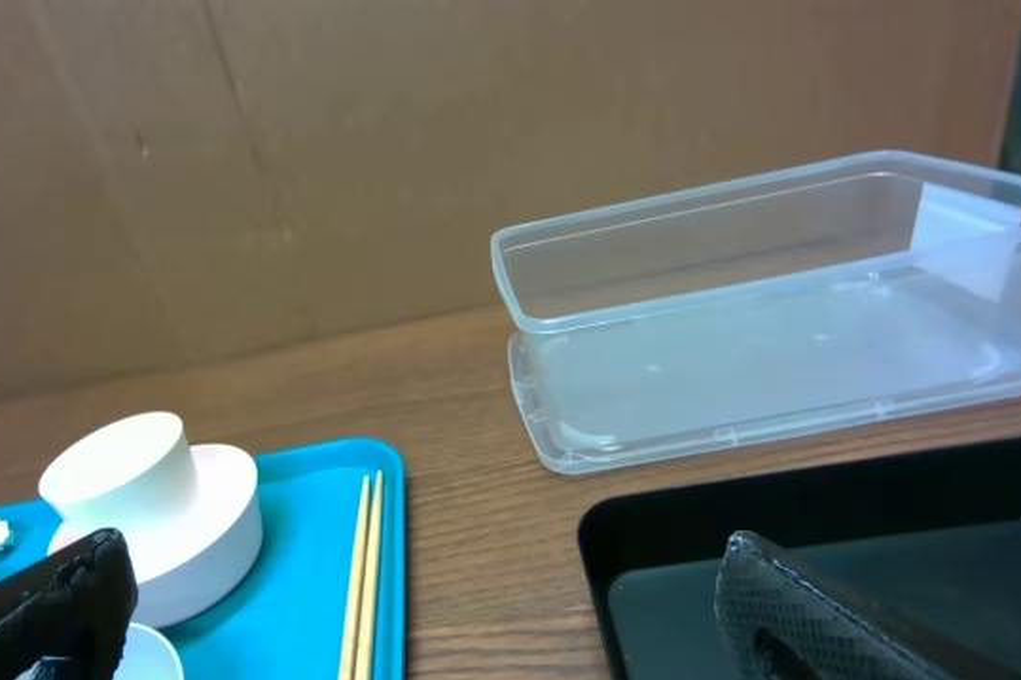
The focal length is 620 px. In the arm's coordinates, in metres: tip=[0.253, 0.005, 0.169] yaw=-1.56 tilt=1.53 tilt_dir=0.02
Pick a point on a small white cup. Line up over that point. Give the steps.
Small white cup: pixel (118, 483)
Going straight down, the gripper lands: below the picture
Error right in the picture ≈ -0.180 m
Error up in the picture ≈ 0.173 m
Picture right, in the arm's axes = (cos(yaw), sin(yaw)) = (cos(-1.56), sin(-1.56)) = (0.011, -1.000)
Picture up, in the arm's axes = (-sin(yaw), cos(yaw)) = (1.000, 0.011)
Move = error right × picture right + error up × picture up = -0.180 × (0.011, -1.000) + 0.173 × (1.000, 0.011) = (0.171, 0.182) m
Target = tip + move = (0.253, 0.005) + (0.171, 0.182) = (0.424, 0.187) m
Distance to move = √(0.171² + 0.182²) = 0.250 m
Lined up already (within 0.02 m)? 0.250 ≥ 0.02, so no
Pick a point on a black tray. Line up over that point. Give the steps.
Black tray: pixel (923, 493)
Going straight down, the gripper lands: below the picture
Error right in the picture ≈ 0.200 m
Error up in the picture ≈ 0.152 m
Picture right, in the arm's axes = (cos(yaw), sin(yaw)) = (cos(-1.56), sin(-1.56)) = (0.011, -1.000)
Picture up, in the arm's axes = (-sin(yaw), cos(yaw)) = (1.000, 0.011)
Move = error right × picture right + error up × picture up = 0.200 × (0.011, -1.000) + 0.152 × (1.000, 0.011) = (0.154, -0.198) m
Target = tip + move = (0.253, 0.005) + (0.154, -0.198) = (0.407, -0.193) m
Distance to move = √(0.154² + (-0.198)²) = 0.251 m
Lined up already (within 0.02 m)? 0.251 ≥ 0.02, so no
